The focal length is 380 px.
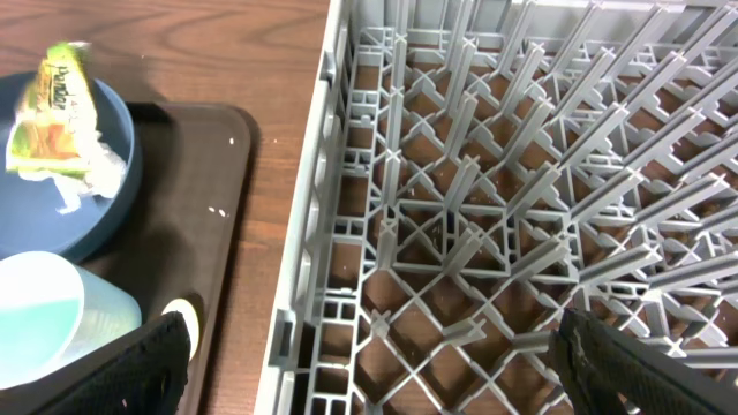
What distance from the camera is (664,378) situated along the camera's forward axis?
62mm

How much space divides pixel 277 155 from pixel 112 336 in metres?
0.194

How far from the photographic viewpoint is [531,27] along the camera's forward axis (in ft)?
1.231

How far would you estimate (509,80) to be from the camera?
14.85 inches

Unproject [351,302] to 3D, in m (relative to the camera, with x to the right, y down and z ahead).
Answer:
(-0.011, 0.074, 0.284)

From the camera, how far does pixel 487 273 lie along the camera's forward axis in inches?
11.51

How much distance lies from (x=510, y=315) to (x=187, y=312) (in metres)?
0.250

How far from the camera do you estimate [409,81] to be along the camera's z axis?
0.378 metres

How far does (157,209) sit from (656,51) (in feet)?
1.710

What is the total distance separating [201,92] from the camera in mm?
387

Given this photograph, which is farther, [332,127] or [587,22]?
[587,22]

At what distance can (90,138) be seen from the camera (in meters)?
0.314

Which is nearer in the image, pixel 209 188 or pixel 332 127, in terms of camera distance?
pixel 332 127

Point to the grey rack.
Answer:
(484, 173)

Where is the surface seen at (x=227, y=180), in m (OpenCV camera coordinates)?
(-0.127, -0.023, 0.344)

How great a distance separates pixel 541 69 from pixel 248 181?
0.316 meters

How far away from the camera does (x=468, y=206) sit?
31.4cm

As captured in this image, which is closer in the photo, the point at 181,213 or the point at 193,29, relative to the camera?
the point at 181,213
